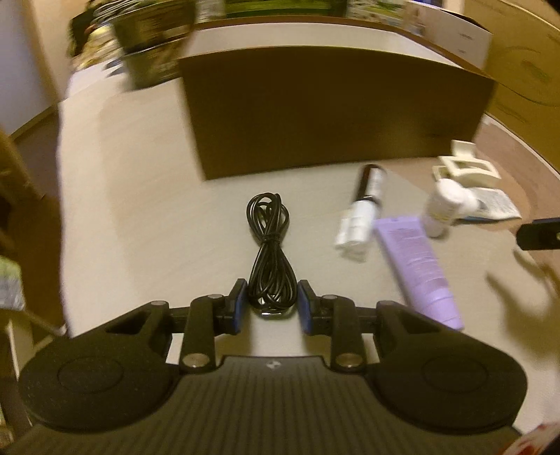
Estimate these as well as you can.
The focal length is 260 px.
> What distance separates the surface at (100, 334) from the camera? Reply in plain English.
The surface at (100, 334) appears at a camera distance of 6.1 centimetres.
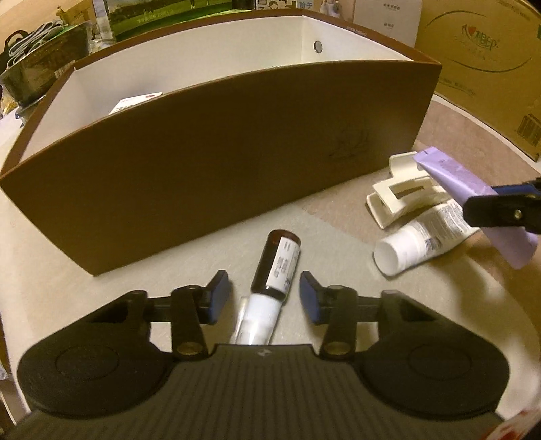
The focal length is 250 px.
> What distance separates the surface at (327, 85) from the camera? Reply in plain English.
The surface at (327, 85) appears at a camera distance of 13.1 centimetres.
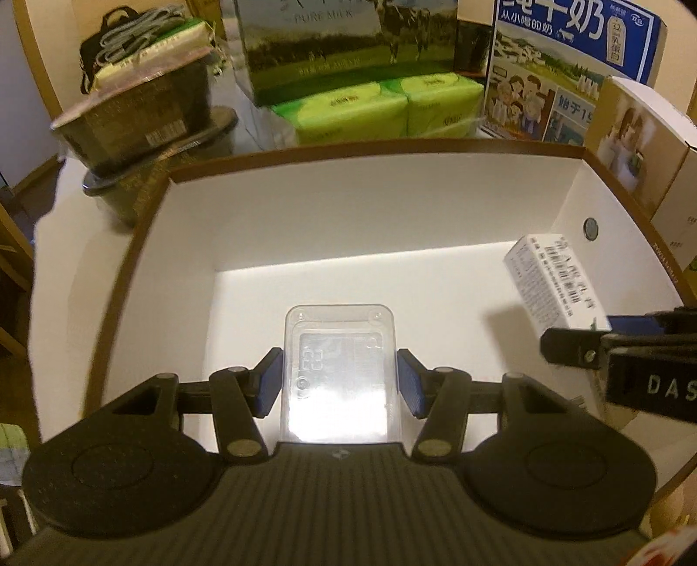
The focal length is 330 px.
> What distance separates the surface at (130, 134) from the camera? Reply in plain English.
The surface at (130, 134) appears at a camera distance of 26.2 centimetres.
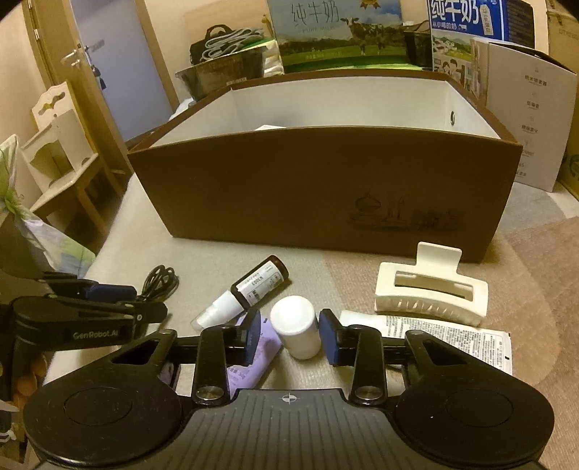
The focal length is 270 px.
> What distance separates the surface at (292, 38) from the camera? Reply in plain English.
The surface at (292, 38) appears at a camera distance of 40.8 centimetres.
